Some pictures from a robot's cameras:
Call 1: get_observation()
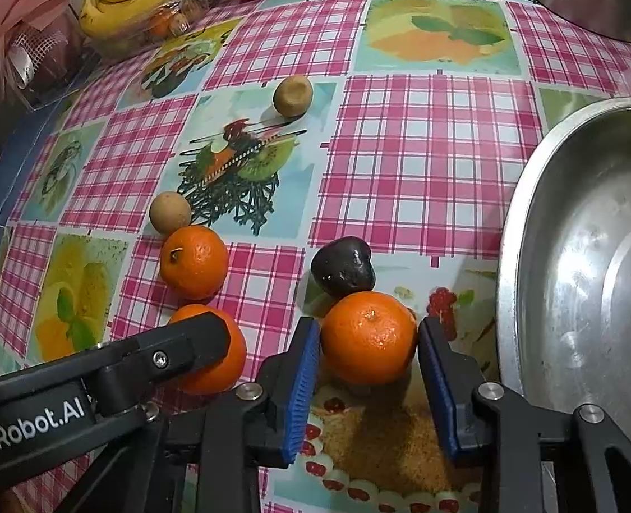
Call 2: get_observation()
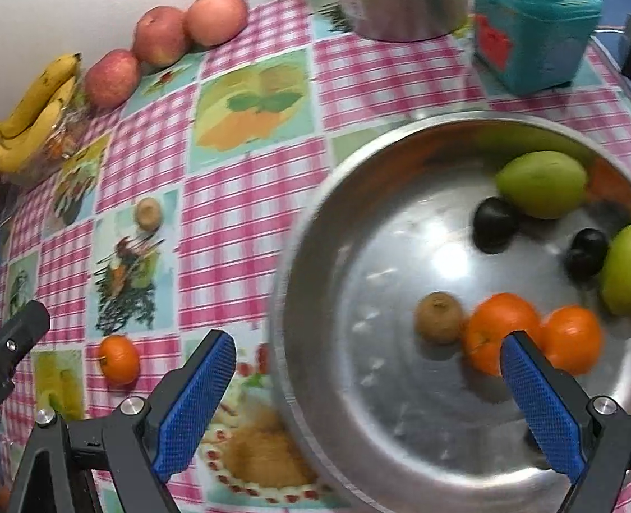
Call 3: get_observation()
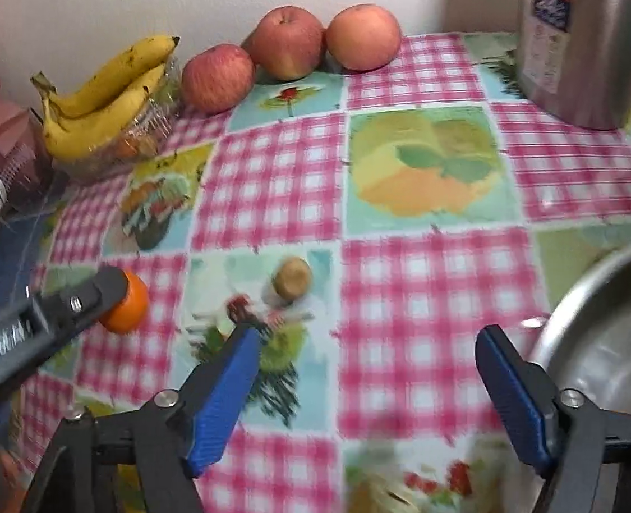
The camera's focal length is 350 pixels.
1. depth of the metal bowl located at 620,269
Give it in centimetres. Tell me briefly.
Roughly 13.4 centimetres from the viewpoint.
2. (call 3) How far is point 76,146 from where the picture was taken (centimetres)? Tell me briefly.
Roughly 32.1 centimetres.
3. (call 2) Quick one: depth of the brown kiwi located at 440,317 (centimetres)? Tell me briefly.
I'd say 16.0 centimetres.
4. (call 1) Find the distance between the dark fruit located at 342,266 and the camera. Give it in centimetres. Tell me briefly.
Estimated at 13.9 centimetres.
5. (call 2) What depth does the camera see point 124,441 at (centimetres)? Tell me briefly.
It's roughly 6.4 centimetres from the lens.
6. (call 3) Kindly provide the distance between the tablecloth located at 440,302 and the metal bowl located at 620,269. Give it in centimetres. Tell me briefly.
~11.1 centimetres
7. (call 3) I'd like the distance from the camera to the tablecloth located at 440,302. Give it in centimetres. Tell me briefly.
It's 19.5 centimetres away.
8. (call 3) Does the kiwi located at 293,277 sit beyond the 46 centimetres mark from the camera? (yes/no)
No
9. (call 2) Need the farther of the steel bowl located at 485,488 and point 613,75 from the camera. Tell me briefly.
Point 613,75 lies farther out.
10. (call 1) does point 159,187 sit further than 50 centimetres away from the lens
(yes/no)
No
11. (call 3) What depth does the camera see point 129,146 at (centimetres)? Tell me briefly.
33.5 centimetres from the camera.
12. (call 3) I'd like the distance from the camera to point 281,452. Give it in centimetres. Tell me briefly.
Point 281,452 sits about 18.5 centimetres away.
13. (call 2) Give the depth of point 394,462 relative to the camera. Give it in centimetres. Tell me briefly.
Approximately 16.0 centimetres.
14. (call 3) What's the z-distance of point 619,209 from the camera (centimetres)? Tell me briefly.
Somewhere near 17.4 centimetres.
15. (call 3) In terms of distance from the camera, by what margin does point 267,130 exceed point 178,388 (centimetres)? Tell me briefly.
Around 8.1 centimetres, I think.
